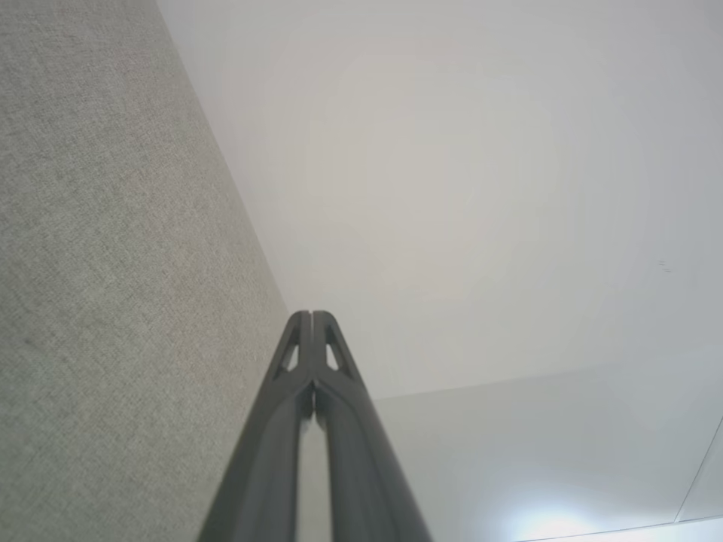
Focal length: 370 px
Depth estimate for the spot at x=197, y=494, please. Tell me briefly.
Approximately 21.3 cm.
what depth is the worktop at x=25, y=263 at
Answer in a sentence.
The camera is 13.6 cm from the worktop at x=25, y=263.
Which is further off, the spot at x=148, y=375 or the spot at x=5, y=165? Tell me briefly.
Looks like the spot at x=148, y=375.
